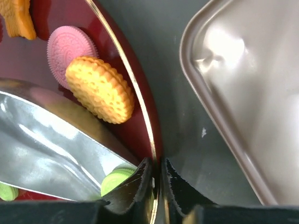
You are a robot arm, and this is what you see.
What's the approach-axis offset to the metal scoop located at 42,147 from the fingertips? Something like 0.7 in.
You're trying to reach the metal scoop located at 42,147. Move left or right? left
